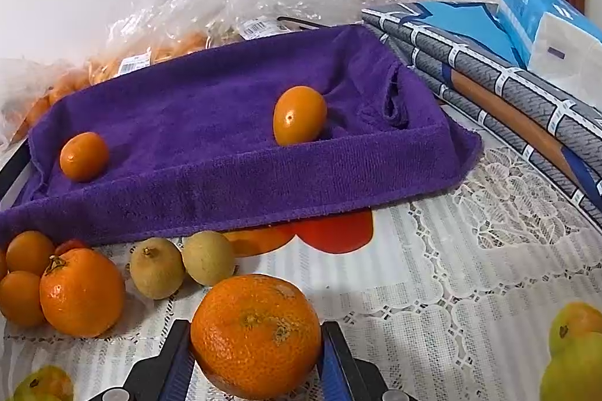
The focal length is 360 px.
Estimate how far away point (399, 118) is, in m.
0.193
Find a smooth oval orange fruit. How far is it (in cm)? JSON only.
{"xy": [299, 120], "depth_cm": 20.3}
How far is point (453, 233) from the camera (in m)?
0.152
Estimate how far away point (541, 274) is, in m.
0.123
